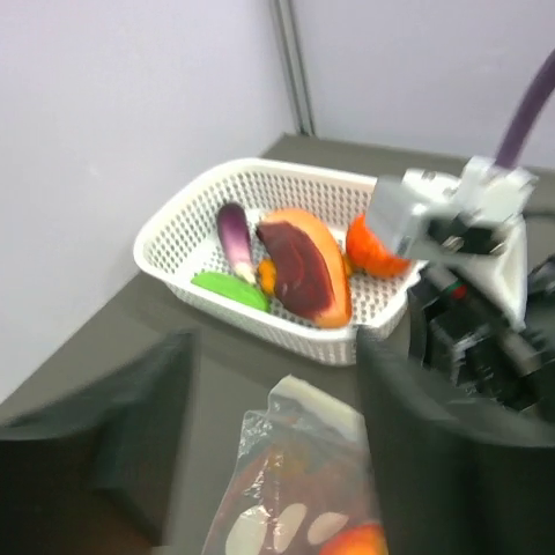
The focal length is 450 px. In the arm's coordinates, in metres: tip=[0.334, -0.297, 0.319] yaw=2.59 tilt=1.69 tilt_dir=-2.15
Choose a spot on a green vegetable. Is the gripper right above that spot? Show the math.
Green vegetable: pixel (223, 283)
Going straight down, the gripper lands: below the picture
Gap right in the picture ≈ -0.122 m
Gap up in the picture ≈ 0.294 m
Picture right, in the arm's axes = (cos(yaw), sin(yaw)) = (cos(2.59), sin(2.59)) = (-0.852, 0.524)
Picture up, in the arm's axes = (-sin(yaw), cos(yaw)) = (-0.524, -0.852)
Move = gap right · picture right + gap up · picture up = -0.122 · (-0.852, 0.524) + 0.294 · (-0.524, -0.852) = (-0.050, -0.314) m
New position = tip + move = (0.334, -0.297) + (-0.050, -0.314) = (0.284, -0.611) m
Length of the move = √((-0.050)² + (-0.314)²) = 0.318 m
Lined up (within 0.02 m)? 0.318 ≥ 0.02, so no
